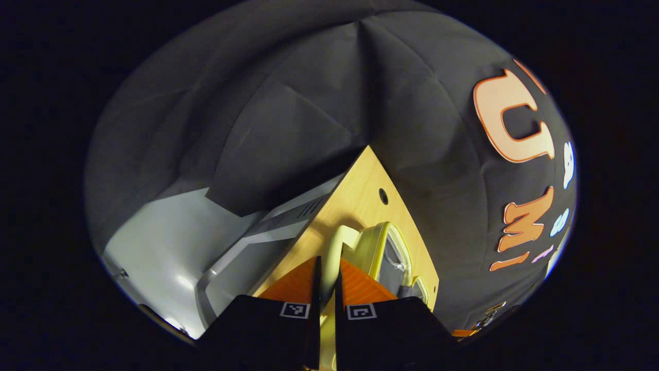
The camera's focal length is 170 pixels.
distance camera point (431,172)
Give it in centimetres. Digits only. 47.7
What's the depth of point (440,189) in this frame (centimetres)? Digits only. 47.2
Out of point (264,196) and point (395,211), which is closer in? point (395,211)
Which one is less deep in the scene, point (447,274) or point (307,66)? point (307,66)
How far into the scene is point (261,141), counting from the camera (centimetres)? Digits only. 55.8
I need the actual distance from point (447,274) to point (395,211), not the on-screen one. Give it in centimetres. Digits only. 77.7
